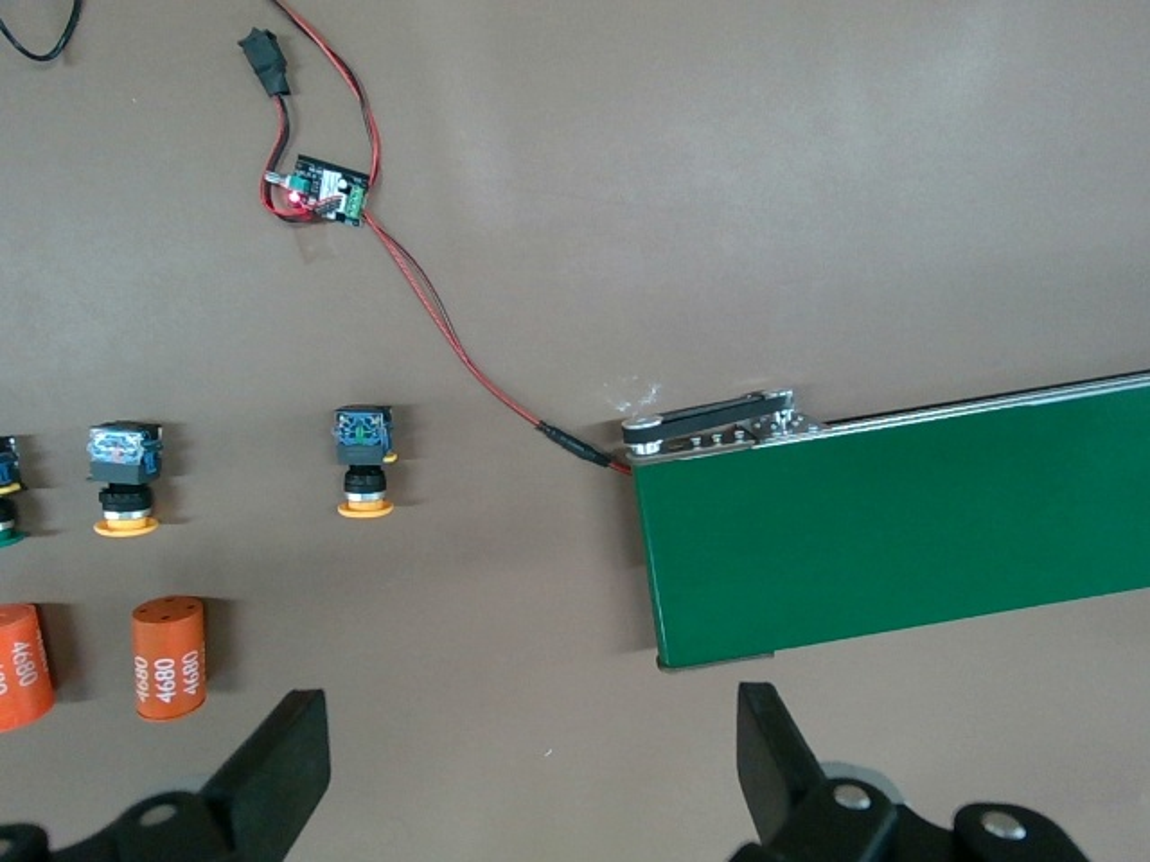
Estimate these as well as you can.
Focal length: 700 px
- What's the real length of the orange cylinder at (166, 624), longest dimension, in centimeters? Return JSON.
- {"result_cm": 8.8}
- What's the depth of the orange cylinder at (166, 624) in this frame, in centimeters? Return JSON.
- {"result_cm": 49.7}
